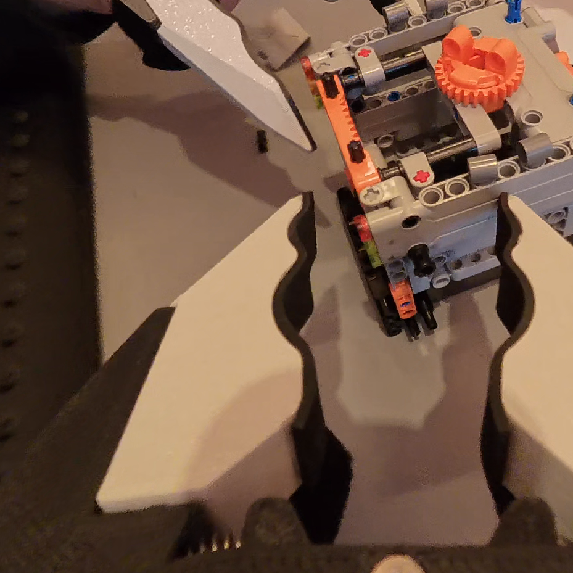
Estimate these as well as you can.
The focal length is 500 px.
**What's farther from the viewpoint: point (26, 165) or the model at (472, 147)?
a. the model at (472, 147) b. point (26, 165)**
b.

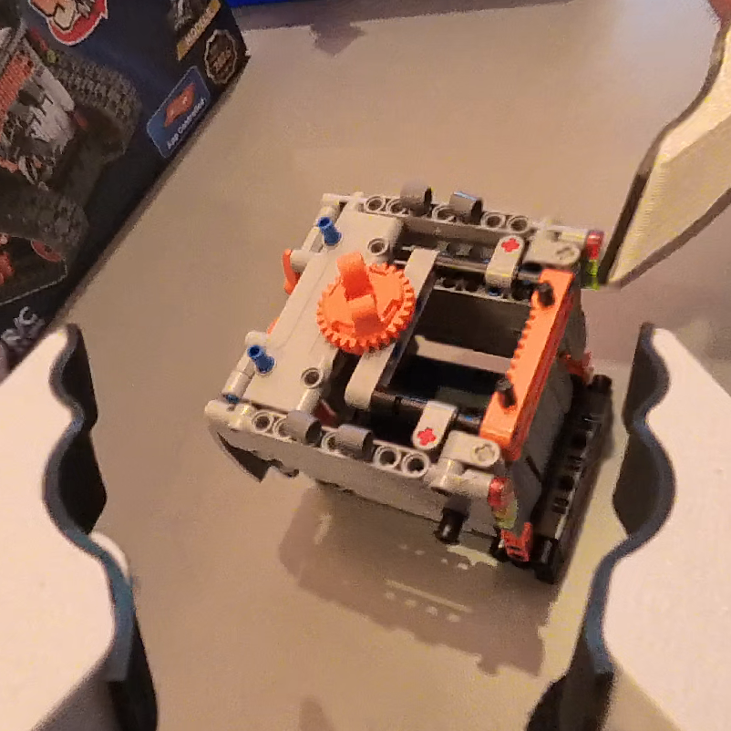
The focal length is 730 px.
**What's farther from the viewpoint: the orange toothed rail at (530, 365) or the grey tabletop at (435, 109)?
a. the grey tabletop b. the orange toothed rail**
a.

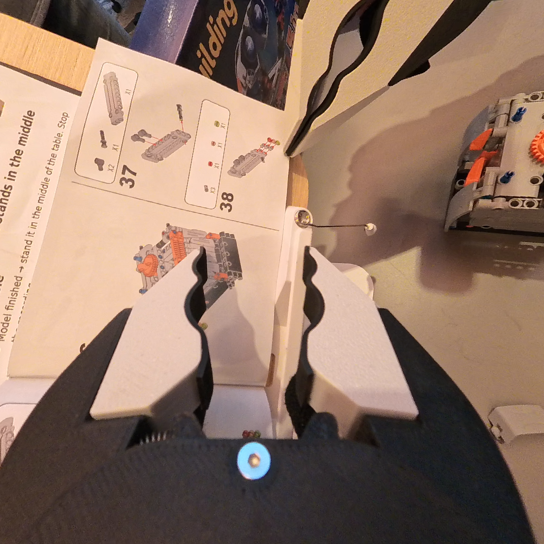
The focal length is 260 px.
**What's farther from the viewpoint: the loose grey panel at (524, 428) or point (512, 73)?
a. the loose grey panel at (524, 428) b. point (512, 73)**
b.

